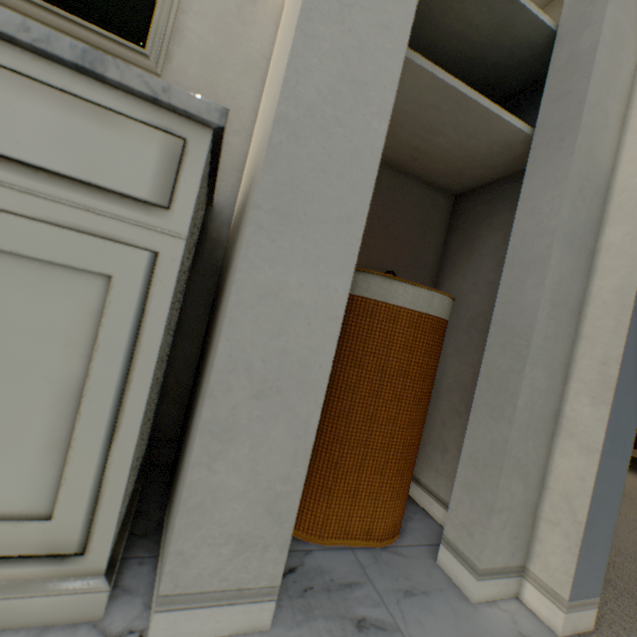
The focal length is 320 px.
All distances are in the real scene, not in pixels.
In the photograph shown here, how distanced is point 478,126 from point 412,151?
0.23 metres

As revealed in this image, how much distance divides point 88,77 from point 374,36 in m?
0.47

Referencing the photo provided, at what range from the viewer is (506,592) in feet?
2.54

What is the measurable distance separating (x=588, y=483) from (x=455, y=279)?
0.73 m

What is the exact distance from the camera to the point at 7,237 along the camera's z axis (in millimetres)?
450

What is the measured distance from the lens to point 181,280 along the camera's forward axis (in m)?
0.66

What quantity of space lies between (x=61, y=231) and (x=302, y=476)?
55 cm

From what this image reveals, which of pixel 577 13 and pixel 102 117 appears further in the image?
pixel 577 13

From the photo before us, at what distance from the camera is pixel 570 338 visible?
31.2 inches

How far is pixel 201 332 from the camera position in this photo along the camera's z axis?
1018 millimetres

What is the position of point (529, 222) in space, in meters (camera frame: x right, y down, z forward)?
(0.54, -0.25, 0.82)

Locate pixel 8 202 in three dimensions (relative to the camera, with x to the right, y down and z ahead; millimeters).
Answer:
(-435, -163, 447)

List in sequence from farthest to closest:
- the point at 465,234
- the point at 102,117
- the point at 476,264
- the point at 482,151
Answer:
the point at 465,234 → the point at 476,264 → the point at 482,151 → the point at 102,117

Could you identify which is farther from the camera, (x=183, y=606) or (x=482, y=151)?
(x=482, y=151)

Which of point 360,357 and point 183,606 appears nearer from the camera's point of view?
point 183,606

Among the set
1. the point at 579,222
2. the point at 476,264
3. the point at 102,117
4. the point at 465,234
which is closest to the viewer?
the point at 102,117

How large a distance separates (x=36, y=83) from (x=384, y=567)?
114cm

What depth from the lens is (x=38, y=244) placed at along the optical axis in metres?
0.46

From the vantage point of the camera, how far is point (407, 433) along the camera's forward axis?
0.86 m

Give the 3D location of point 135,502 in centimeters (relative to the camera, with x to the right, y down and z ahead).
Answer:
(-42, 42, 72)

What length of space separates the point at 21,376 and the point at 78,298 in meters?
0.14

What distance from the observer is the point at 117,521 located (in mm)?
528

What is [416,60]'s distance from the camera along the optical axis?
0.75 meters
